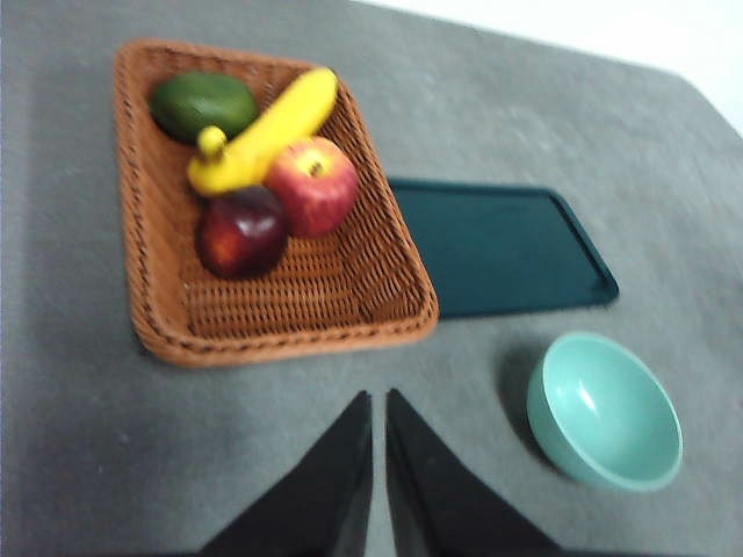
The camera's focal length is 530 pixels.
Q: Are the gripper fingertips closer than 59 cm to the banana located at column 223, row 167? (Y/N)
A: Y
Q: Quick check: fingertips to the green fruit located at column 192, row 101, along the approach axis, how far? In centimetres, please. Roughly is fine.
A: 33 cm
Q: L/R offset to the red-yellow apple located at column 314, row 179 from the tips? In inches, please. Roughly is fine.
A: left 2 in
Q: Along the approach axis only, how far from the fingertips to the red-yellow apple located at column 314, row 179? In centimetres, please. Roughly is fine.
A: 28 cm
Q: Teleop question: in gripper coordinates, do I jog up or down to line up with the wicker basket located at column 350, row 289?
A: down
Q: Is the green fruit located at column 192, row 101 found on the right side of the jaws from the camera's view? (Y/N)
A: N
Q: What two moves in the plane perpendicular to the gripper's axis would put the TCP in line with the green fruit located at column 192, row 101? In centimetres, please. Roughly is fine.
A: left 15 cm, up 6 cm
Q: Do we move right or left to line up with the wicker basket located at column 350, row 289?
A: left
